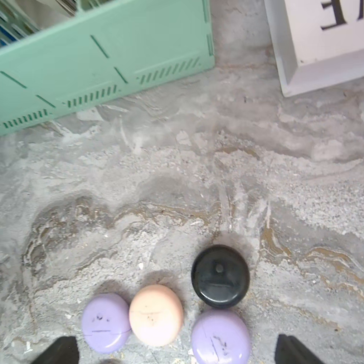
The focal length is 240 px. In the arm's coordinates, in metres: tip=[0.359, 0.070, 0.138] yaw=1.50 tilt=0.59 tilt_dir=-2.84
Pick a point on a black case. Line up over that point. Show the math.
Black case: at (219, 276)
Going straight down, the gripper lands at: (210, 288)
Gap right in the image ~ 0.008 m
Gap up in the image ~ 0.010 m
Image right, in the arm's axes = (cos(yaw), sin(yaw)) = (cos(1.50), sin(1.50)) = (0.071, 0.997)
Image up, in the arm's axes = (-sin(yaw), cos(yaw)) = (-0.997, 0.071)
Move = gap right * image right + gap up * image up = 0.008 * (0.071, 0.997) + 0.010 * (-0.997, 0.071) = (-0.009, 0.009) m
New position = tip + move = (0.359, 0.070) + (-0.009, 0.009) = (0.350, 0.079) m
Distance to move = sqrt((-0.009)**2 + 0.009**2) = 0.013 m
Lined up before moving (within 0.02 m)? 0.013 < 0.02, so yes
